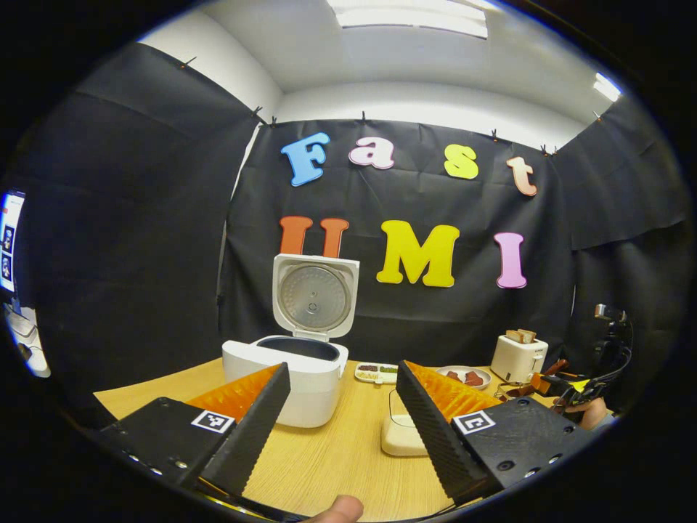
Operator: Where in the image can you see the white rice cooker?
Robot: (296, 378)
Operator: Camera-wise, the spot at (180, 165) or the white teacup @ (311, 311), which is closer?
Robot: There isn't a white teacup in this view.
